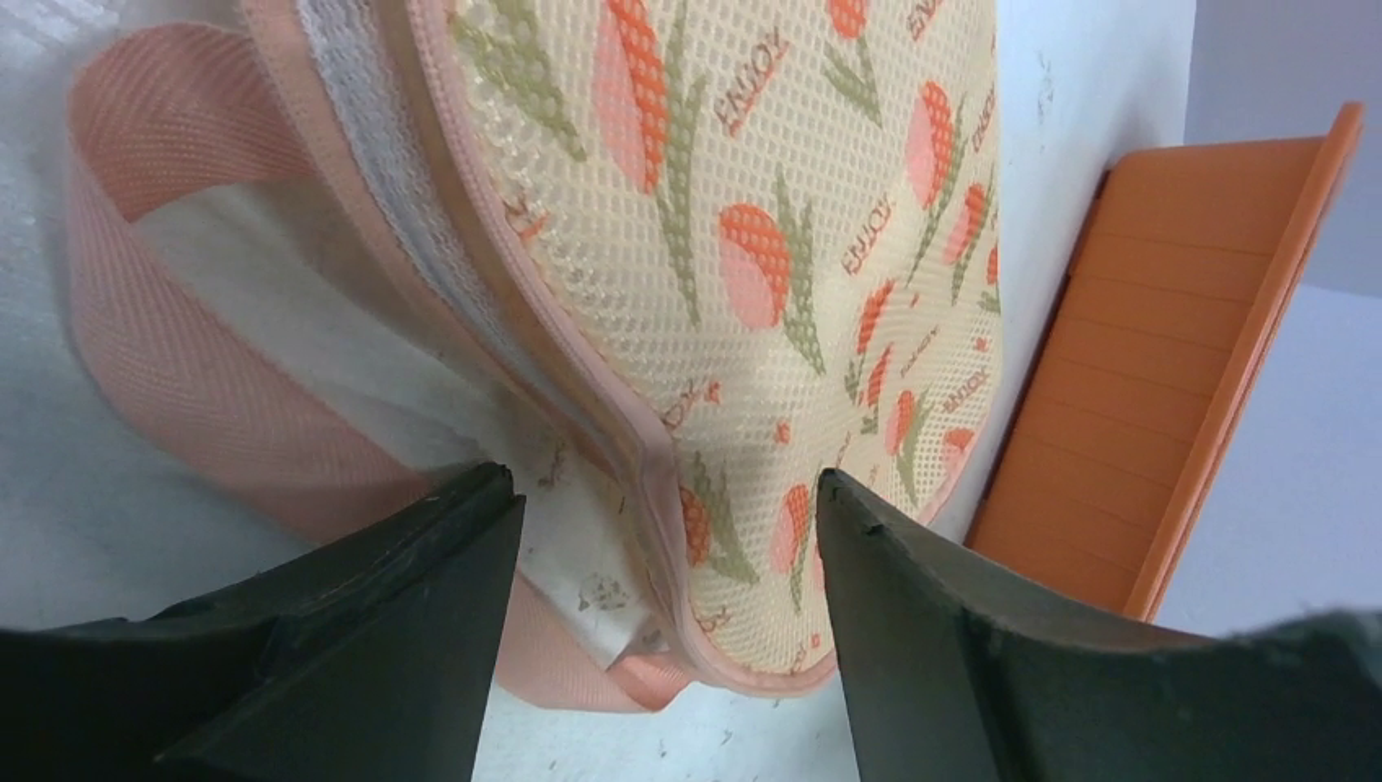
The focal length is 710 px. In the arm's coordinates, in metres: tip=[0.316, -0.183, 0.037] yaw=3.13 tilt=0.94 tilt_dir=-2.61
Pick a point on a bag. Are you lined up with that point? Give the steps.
Bag: pixel (659, 308)
Where the gripper would land if lowered straight down: (662, 479)
Offset right in the image: about -0.007 m
Offset up in the image: about 0.041 m
Image right, in the arm's axes = (cos(yaw), sin(yaw)) = (cos(3.13), sin(3.13)) = (-1.000, 0.012)
Image up, in the arm's axes = (-sin(yaw), cos(yaw)) = (-0.012, -1.000)
Move = offset right * image right + offset up * image up = -0.007 * (-1.000, 0.012) + 0.041 * (-0.012, -1.000) = (0.007, -0.041) m
New position = tip + move = (0.316, -0.183) + (0.007, -0.041) = (0.323, -0.224) m
Length of the move = sqrt(0.007^2 + (-0.041)^2) = 0.042 m
Lined up (within 0.02 m)? 0.042 >= 0.02, so no
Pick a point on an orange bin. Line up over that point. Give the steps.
Orange bin: pixel (1206, 212)
Where the gripper would land if lowered straight down: (662, 479)
Offset right in the image: about 0.381 m
Offset up in the image: about 0.008 m
Image right, in the arm's axes = (cos(yaw), sin(yaw)) = (cos(3.13), sin(3.13)) = (-1.000, 0.012)
Image up, in the arm's axes = (-sin(yaw), cos(yaw)) = (-0.012, -1.000)
Move = offset right * image right + offset up * image up = 0.381 * (-1.000, 0.012) + 0.008 * (-0.012, -1.000) = (-0.381, -0.003) m
New position = tip + move = (0.316, -0.183) + (-0.381, -0.003) = (-0.065, -0.186) m
Length of the move = sqrt((-0.381)^2 + (-0.003)^2) = 0.381 m
Lined up before moving (within 0.02 m)? 0.381 >= 0.02, so no
